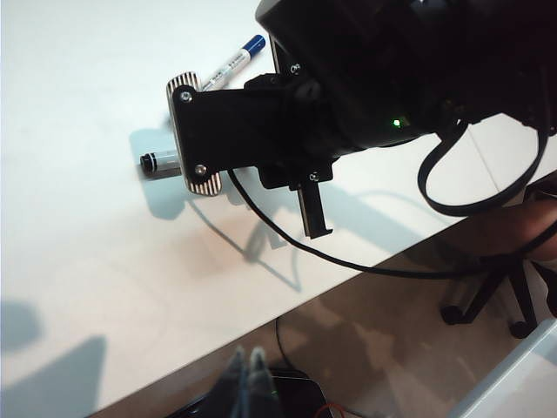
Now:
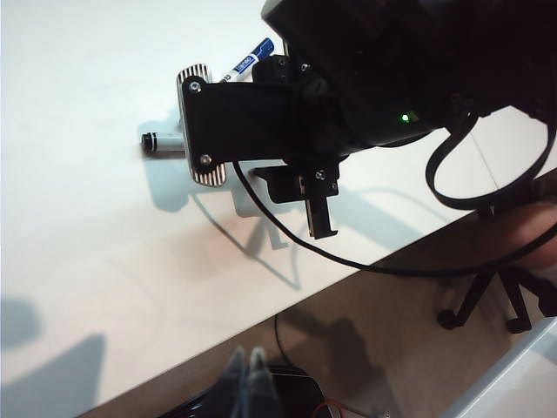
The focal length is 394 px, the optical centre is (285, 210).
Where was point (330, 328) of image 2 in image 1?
[331, 331]
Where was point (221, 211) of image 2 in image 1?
[219, 216]
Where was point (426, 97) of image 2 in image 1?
moved
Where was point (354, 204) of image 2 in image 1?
[354, 206]
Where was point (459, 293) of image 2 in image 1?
[461, 295]
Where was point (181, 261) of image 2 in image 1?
[181, 264]
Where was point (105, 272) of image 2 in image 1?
[106, 274]
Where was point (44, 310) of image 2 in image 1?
[45, 312]
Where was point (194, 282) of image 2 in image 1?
[194, 284]
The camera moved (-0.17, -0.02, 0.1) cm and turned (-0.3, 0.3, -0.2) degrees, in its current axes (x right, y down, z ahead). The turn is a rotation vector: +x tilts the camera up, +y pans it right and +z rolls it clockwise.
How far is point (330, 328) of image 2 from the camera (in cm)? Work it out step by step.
Same point in image 1: (331, 331)
Lens distortion: small
Without the rotation = (331, 331) rotated by (0.3, -0.3, 0.2) degrees = (328, 329)
Shift in x = 328 - 330 = -2 px, too small to triangulate
Depth by eye ≈ 127.8 cm
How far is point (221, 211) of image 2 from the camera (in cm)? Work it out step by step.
Same point in image 1: (219, 216)
Lens distortion: small
Without the rotation = (219, 216) rotated by (0.3, -0.3, 0.2) degrees = (217, 214)
Shift in x = 217 - 221 = -4 px, too small to triangulate
Depth by eye ≈ 35.3 cm
